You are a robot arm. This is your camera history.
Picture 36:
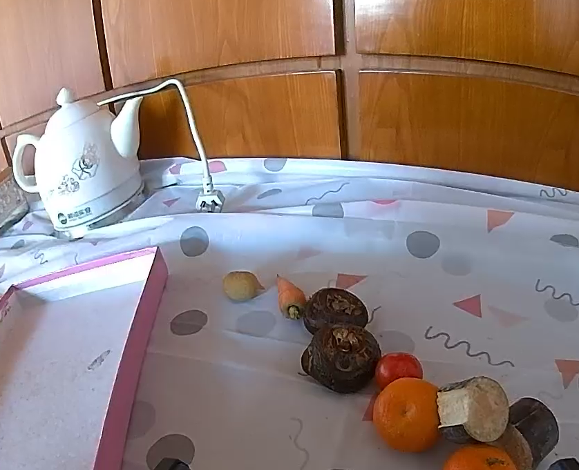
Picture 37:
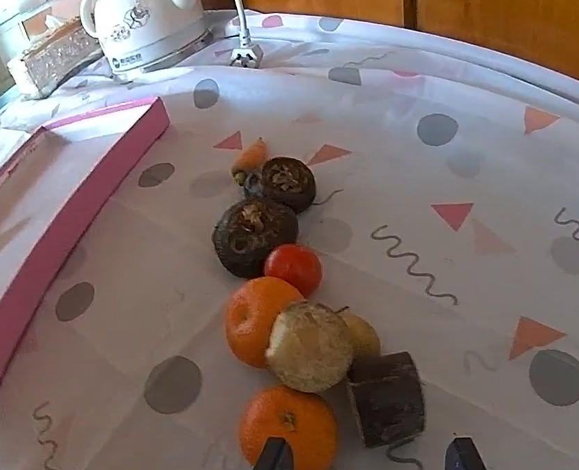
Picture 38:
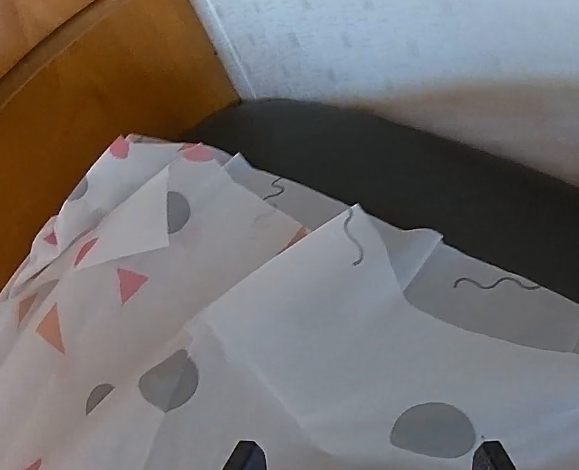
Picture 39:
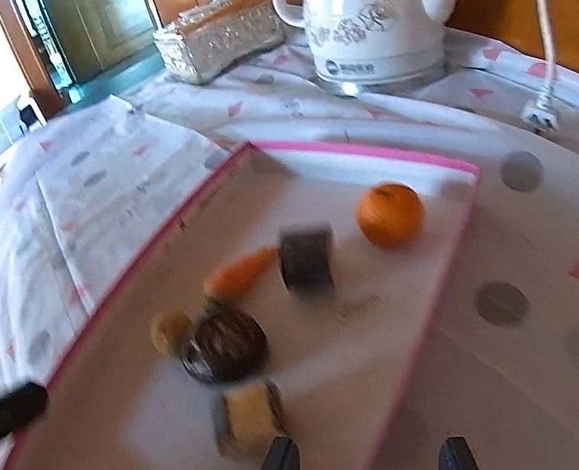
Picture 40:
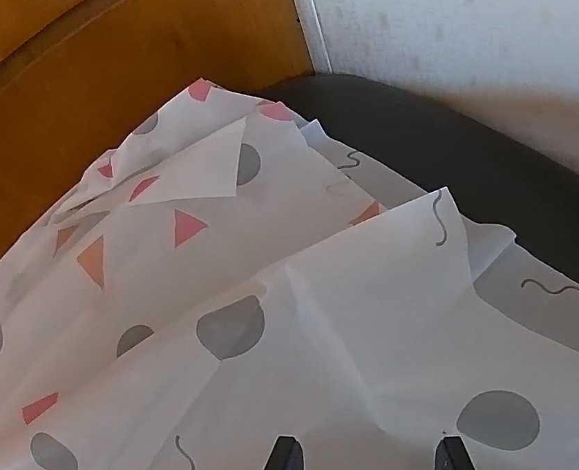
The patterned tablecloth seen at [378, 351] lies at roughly 6 inches from the camera.
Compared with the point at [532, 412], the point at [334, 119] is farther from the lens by 9 inches.
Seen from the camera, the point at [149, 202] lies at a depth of 11 inches.
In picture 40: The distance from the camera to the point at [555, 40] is 9 inches.
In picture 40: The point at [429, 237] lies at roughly 7 inches from the camera.
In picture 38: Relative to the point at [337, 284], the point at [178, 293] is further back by 3 inches.
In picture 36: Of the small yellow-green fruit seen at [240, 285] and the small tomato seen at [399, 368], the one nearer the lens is the small tomato.
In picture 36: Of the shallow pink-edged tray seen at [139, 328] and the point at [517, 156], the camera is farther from the point at [517, 156].
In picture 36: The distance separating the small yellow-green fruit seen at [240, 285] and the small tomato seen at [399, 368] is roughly 6 inches.
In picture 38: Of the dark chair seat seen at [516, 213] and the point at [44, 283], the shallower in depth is the dark chair seat seen at [516, 213].
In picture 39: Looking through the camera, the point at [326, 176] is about 13 inches away.
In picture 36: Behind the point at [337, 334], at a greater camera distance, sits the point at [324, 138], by 11 inches.
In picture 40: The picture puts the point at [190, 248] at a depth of 11 inches.
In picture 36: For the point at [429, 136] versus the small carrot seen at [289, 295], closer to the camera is the small carrot seen at [289, 295].
